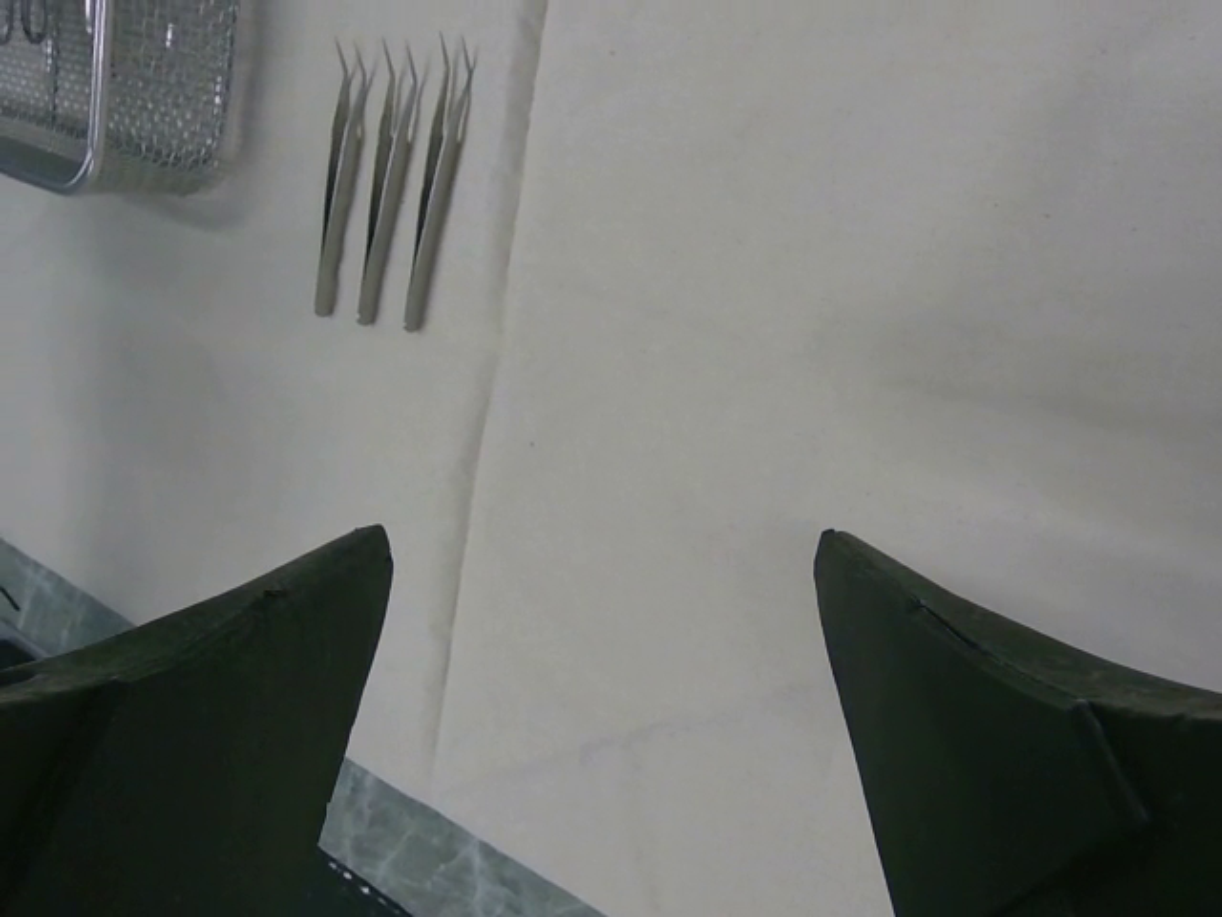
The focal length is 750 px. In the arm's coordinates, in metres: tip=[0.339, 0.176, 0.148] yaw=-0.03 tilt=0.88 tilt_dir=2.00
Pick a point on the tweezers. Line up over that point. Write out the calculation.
Tweezers: at (350, 109)
Where the gripper would land: (791, 469)
Error right in the image ≈ -0.203 m
Error up in the image ≈ 0.151 m
Image right, in the arm's axes = (cos(yaw), sin(yaw)) = (cos(-0.03), sin(-0.03)) = (1.000, -0.030)
Image up, in the arm's axes = (-sin(yaw), cos(yaw)) = (0.030, 1.000)
Move = error right × image right + error up × image up = -0.203 × (1.000, -0.030) + 0.151 × (0.030, 1.000) = (-0.198, 0.157) m
New position = tip + move = (0.339, 0.176) + (-0.198, 0.157) = (0.141, 0.333) m
Length of the move = √((-0.198)² + 0.157²) = 0.253 m
Lined up to begin with (within 0.02 m)? 0.253 ≥ 0.02, so no
